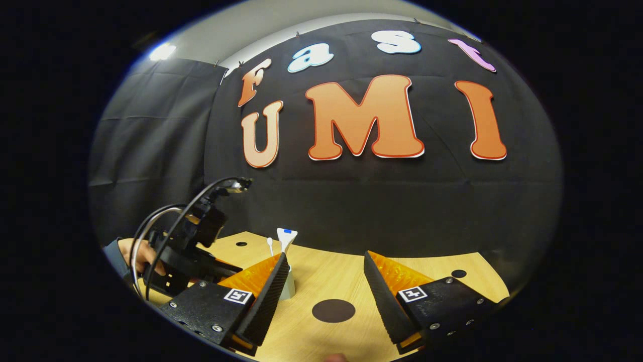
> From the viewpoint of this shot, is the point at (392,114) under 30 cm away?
No
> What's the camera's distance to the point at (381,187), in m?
Somewhere near 0.438 m.
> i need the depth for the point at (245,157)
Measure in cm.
The camera is 68.0 cm from the point at (245,157).
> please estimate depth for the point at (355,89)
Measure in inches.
15.9 in from the camera.
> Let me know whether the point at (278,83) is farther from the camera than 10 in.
Yes
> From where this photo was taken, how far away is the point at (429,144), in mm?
The camera is 348 mm from the point at (429,144).
